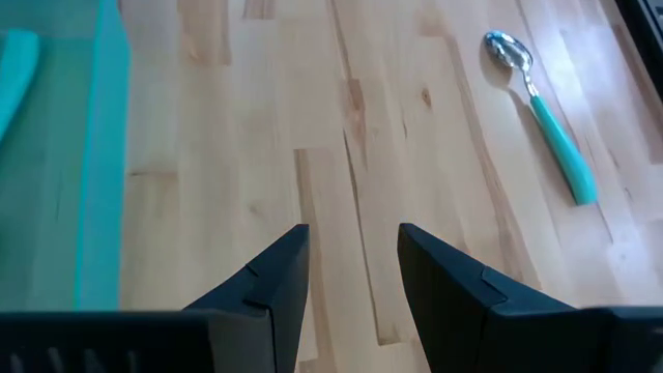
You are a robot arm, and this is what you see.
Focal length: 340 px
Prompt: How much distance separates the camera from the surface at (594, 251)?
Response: about 293 mm

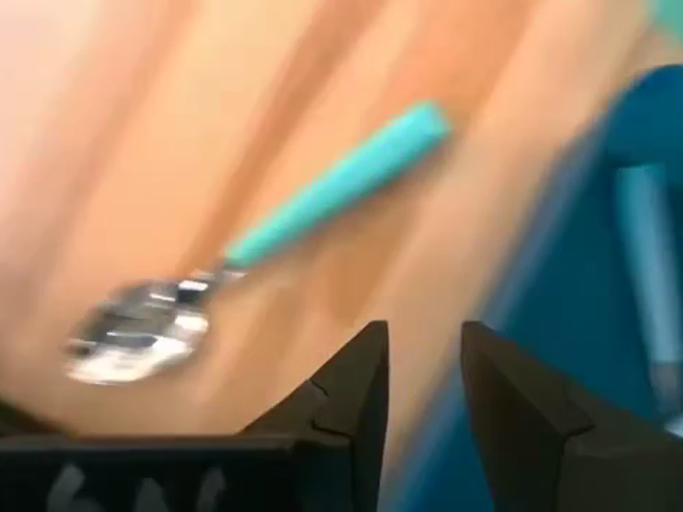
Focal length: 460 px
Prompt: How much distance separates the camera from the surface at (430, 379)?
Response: about 215 mm

